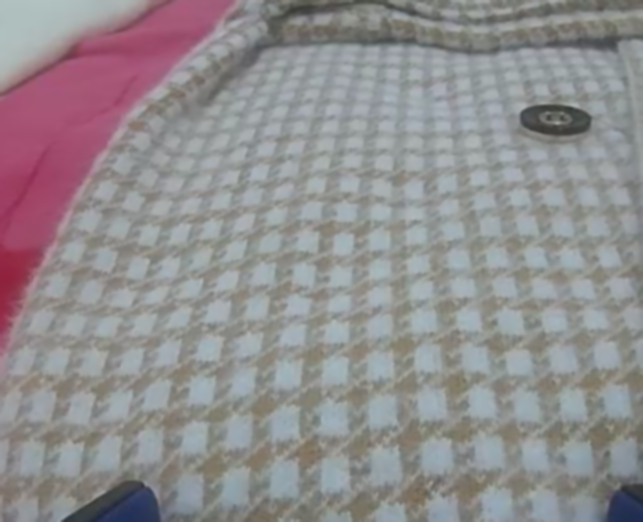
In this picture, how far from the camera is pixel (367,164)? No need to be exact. 24 cm
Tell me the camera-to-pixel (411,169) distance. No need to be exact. 23 cm
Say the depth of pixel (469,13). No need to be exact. 33 cm
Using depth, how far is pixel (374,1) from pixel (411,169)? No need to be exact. 14 cm
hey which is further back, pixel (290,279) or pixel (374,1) Pixel (374,1)
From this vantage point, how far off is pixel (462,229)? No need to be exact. 20 cm
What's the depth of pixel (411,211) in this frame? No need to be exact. 21 cm
